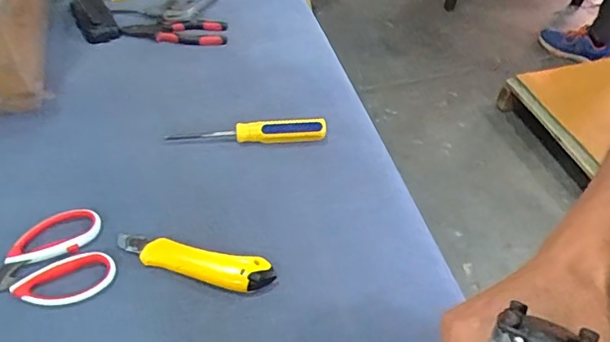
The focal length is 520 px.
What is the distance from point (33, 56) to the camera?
0.66 m

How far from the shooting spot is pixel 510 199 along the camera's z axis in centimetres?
163.3

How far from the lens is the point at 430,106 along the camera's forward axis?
1853 millimetres

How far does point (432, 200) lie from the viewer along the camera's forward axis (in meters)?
1.61

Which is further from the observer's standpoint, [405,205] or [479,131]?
[479,131]

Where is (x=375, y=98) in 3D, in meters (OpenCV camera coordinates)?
(0.256, -0.265, 1.883)

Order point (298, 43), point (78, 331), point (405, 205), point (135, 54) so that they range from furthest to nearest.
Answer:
point (298, 43) > point (135, 54) > point (405, 205) > point (78, 331)

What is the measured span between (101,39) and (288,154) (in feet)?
1.16

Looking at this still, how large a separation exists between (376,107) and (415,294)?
1.40 metres

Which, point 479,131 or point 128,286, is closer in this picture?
point 128,286

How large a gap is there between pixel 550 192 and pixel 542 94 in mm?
380

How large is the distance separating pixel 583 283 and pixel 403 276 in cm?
29.4

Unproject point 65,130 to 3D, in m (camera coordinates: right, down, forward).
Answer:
(-0.297, -0.050, 0.644)

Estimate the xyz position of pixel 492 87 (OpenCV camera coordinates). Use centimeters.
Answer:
(69.3, -30.8, 191.6)

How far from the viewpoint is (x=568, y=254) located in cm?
28.7

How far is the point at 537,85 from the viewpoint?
5.998 ft

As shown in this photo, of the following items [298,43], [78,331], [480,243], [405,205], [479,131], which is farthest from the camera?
[479,131]

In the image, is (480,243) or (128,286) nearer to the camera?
(128,286)

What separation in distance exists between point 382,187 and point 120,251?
0.32 meters

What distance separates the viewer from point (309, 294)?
52.7 cm

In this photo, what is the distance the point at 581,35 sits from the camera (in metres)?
2.09

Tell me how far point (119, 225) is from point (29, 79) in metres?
0.24

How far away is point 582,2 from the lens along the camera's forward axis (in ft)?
7.55
